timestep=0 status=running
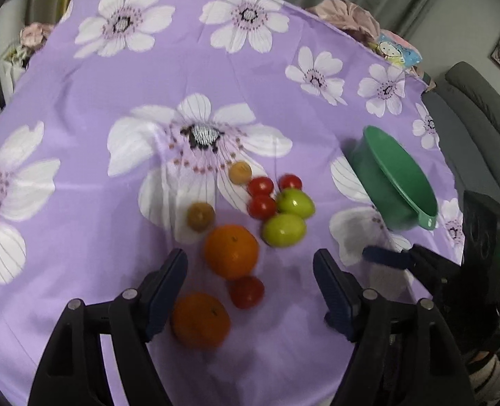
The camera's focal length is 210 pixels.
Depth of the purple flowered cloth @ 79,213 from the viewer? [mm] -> approximately 154 mm
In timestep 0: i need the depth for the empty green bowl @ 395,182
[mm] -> approximately 233 mm
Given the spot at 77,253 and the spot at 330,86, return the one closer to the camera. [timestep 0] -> the spot at 77,253
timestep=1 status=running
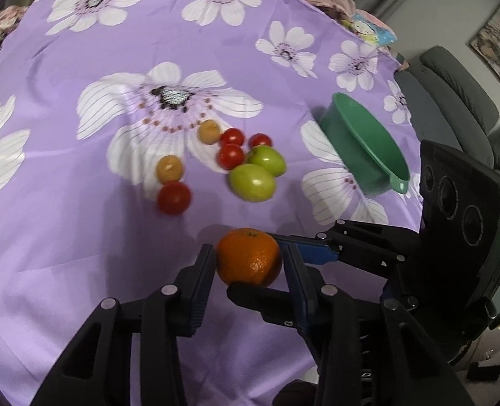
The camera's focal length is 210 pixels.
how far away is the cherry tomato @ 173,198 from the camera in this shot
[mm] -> approximately 160 mm
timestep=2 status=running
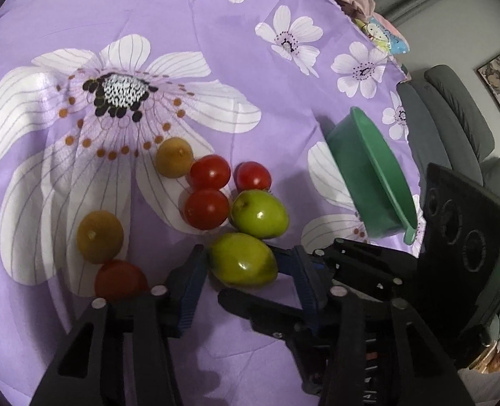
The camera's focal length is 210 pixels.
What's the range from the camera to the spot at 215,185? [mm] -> approximately 138 mm
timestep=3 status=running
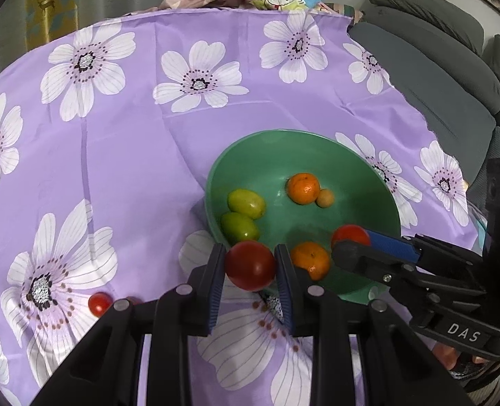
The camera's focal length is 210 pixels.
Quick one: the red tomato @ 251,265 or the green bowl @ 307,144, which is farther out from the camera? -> the green bowl
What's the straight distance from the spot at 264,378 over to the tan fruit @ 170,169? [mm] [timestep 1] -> approximately 189 mm
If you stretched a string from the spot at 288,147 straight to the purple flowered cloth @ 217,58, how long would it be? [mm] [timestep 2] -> approximately 155 mm
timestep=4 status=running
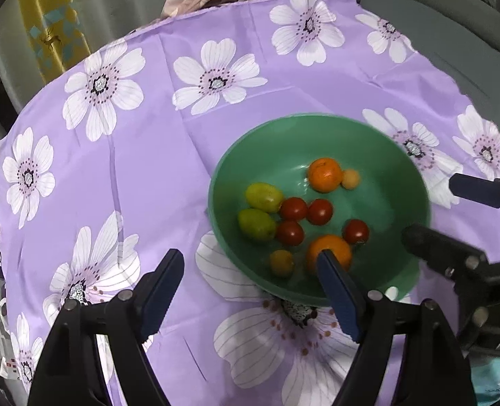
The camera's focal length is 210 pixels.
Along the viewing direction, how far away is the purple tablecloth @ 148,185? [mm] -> approximately 301 mm
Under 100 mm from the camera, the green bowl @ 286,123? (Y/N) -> N
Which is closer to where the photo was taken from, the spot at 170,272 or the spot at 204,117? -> the spot at 170,272
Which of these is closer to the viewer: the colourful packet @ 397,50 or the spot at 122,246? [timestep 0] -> the spot at 122,246
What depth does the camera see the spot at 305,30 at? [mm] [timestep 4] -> approximately 422 mm
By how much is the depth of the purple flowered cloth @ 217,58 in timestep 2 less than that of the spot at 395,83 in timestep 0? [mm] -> 339 mm
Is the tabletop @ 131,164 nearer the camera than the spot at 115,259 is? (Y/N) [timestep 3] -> N
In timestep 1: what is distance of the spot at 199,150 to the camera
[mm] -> approximately 221 mm
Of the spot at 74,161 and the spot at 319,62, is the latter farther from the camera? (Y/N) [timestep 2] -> Y
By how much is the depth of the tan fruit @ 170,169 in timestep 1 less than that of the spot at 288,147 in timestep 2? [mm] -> 36 mm
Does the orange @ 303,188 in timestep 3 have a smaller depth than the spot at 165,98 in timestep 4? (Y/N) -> Y
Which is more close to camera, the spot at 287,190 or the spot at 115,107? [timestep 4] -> the spot at 287,190
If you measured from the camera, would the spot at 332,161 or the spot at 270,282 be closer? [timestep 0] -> the spot at 270,282
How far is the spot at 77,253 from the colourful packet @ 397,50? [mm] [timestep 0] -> approximately 1019 mm
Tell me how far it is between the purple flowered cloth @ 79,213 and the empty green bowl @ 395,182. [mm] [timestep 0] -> approximately 368 mm
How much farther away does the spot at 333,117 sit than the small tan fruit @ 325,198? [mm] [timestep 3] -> approximately 213 mm
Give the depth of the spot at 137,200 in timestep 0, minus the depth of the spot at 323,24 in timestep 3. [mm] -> -295 mm
